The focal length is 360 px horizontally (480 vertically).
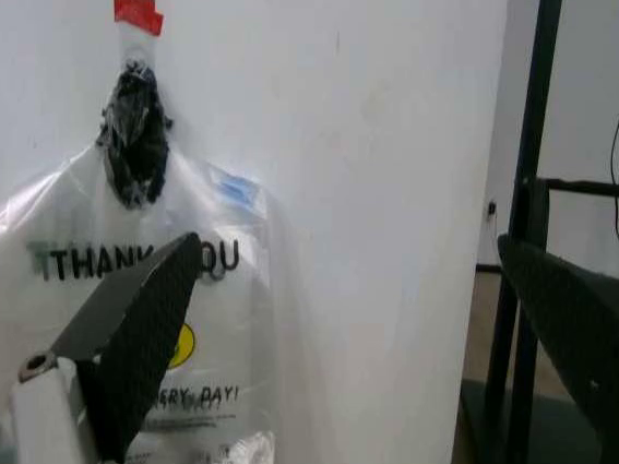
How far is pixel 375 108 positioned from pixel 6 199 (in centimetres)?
49.6

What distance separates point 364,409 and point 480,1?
486 mm

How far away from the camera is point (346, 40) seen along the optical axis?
48.5cm

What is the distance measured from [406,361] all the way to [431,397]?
68 millimetres

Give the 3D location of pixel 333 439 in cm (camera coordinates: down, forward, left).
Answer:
(24.6, 55.5, -3.8)

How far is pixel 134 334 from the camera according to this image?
0.080 metres

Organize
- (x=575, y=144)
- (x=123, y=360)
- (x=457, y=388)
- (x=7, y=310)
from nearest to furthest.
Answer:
(x=123, y=360), (x=7, y=310), (x=457, y=388), (x=575, y=144)

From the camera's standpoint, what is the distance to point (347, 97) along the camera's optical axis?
49.4cm

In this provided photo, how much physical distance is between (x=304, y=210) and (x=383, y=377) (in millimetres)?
236

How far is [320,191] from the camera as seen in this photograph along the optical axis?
1.657 feet

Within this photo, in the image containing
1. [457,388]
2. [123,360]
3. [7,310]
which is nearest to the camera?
[123,360]

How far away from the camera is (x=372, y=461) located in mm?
568

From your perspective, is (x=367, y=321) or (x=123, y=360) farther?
(x=367, y=321)

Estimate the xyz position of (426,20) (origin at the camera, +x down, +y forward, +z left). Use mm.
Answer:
(-222, 495, -163)

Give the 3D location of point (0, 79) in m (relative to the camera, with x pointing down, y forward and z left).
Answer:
(-0.142, 0.438, 0.382)

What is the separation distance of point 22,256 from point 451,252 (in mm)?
583

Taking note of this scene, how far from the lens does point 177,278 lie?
10.3 centimetres

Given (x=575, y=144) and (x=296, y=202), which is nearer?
(x=296, y=202)

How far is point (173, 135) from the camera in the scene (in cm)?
47.0

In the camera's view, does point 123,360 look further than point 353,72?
No

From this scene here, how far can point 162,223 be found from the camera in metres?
0.452

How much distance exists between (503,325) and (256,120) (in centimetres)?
83.7

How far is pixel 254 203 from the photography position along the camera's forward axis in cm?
47.0
